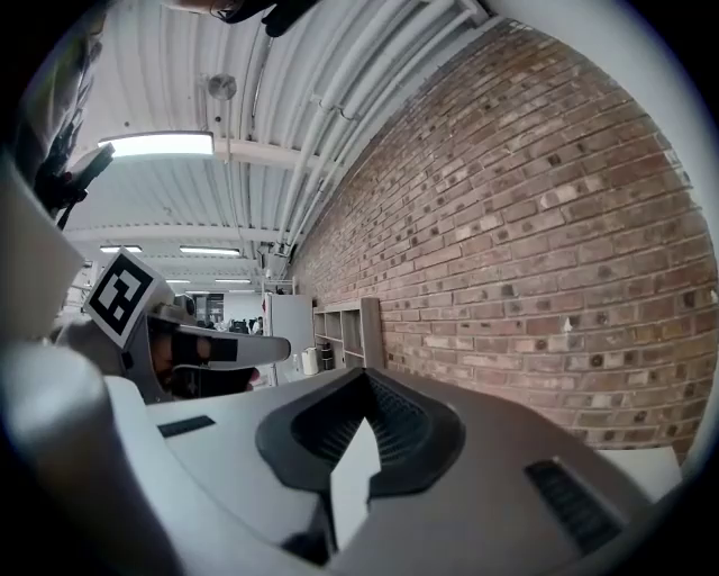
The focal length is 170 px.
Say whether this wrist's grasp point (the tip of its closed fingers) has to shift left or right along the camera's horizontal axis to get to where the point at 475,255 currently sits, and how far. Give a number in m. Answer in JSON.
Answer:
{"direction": "right", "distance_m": 0.398}

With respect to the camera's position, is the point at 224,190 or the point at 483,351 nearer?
the point at 483,351

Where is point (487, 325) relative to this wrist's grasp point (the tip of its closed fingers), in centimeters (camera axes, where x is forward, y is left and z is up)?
(38.8, -41.9, -7.3)

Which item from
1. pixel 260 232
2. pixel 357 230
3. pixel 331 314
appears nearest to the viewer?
pixel 357 230

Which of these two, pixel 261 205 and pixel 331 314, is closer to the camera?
pixel 331 314

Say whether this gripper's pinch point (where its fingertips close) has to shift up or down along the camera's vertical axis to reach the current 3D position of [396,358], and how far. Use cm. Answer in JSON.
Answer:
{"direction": "down", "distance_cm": 32.3}

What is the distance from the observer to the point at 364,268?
113.1 centimetres

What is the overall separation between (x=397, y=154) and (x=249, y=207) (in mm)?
2361

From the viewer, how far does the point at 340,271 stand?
1445mm

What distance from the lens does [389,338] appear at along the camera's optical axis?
3.022ft

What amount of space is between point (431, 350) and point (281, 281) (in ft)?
9.563

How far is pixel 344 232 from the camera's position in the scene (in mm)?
1402

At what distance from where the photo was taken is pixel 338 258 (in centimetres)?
149.7

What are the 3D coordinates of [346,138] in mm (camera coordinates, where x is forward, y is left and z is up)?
(1055, 131, 1134)

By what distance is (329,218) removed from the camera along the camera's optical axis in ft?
5.629

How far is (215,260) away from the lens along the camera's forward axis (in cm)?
316.2

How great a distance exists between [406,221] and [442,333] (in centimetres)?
55.5

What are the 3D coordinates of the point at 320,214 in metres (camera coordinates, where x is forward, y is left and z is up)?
(2.001, 0.537, 0.919)

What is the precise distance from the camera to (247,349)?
127mm

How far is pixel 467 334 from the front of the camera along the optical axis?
55.2cm

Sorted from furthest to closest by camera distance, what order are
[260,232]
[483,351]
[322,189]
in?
1. [260,232]
2. [322,189]
3. [483,351]

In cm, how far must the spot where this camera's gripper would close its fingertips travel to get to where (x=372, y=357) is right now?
86.5

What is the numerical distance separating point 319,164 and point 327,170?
0.523 feet

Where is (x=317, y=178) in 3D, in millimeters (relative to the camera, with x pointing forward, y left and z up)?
(1379, 425, 1003)

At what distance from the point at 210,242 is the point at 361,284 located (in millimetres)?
3703

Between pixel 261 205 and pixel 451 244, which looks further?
pixel 261 205

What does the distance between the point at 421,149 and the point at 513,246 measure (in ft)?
2.151
